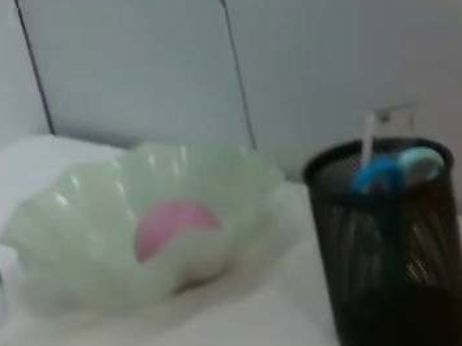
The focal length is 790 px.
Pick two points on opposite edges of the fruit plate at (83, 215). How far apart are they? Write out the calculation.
Physical size: about 19.6 cm
Opposite edges: (21, 264), (283, 182)
Apparent size = sqrt((283 - 21)^2 + (264 - 182)^2) = 275 px
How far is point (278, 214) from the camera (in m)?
0.652
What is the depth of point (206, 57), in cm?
76.0
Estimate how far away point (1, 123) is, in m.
1.021
